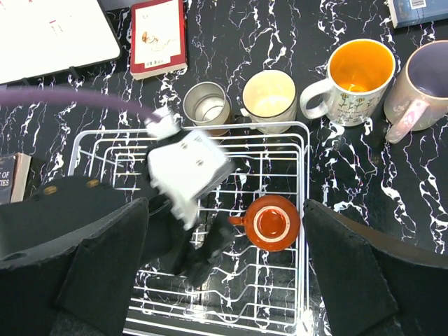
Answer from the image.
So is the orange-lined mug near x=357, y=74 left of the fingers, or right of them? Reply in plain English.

To center on the orange-lined mug near x=357, y=74, the arm must translate right.

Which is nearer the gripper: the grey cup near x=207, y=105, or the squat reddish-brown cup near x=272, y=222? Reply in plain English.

The hand is nearer to either the grey cup near x=207, y=105 or the squat reddish-brown cup near x=272, y=222, and that one is the squat reddish-brown cup.

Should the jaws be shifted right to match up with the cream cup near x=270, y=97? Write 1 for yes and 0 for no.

1

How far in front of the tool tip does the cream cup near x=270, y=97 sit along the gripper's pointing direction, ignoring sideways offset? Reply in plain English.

The along-axis distance from the fingertips to the cream cup near x=270, y=97 works out to 0.357 m.

